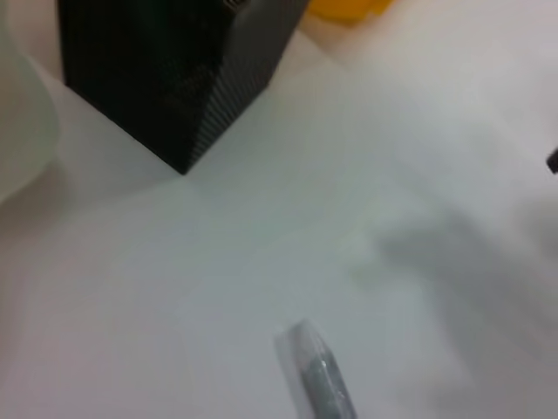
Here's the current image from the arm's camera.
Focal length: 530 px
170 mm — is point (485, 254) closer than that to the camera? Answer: no
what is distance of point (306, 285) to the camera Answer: 245 mm
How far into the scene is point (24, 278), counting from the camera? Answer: 213 mm
